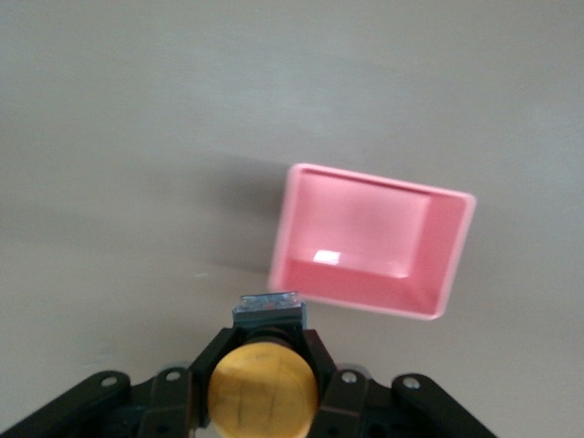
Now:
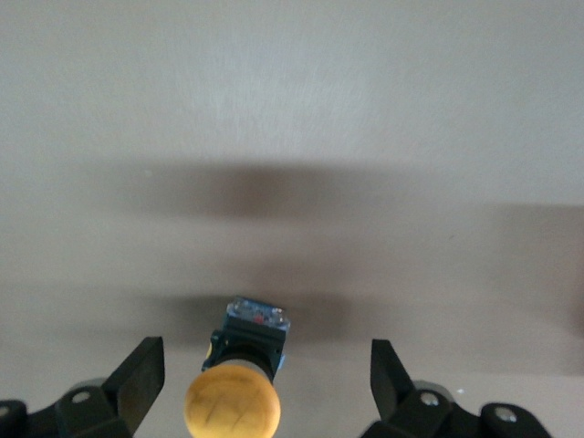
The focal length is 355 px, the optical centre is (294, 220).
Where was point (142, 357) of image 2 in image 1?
on the gripper
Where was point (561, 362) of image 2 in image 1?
[263, 264]
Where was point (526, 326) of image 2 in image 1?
[240, 236]
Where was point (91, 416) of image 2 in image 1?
on the gripper
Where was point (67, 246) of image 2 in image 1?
out of view
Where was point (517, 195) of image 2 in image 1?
[232, 149]
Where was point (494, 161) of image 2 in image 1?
[217, 126]
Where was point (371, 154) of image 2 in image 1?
[141, 111]
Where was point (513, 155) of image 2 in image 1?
[228, 123]
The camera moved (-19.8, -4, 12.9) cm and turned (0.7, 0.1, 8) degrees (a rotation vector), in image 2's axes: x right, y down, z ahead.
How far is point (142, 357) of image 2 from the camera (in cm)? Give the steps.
Match in image 1: it moves with the camera, so can't triangulate
Depth by eye ≈ 13.0 cm
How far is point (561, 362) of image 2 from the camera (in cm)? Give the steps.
Match in image 1: (263, 264)
Lens distortion: small
With the camera's turn undone = (263, 264) rotated by (-0.7, -0.1, -8) degrees = (269, 272)
Disparity in x = 269 − 561 = -292 px
Pixels from centre = 269 − 294 = -25 px
Depth = (focal length × move right − pixels from centre × move ahead) ÷ disparity = (355 × (-19.8) − (-25) × 12.9) ÷ (-292) = (-7029 − (-322.5)) ÷ (-292) = -6706.5 ÷ (-292) = 23.0 cm
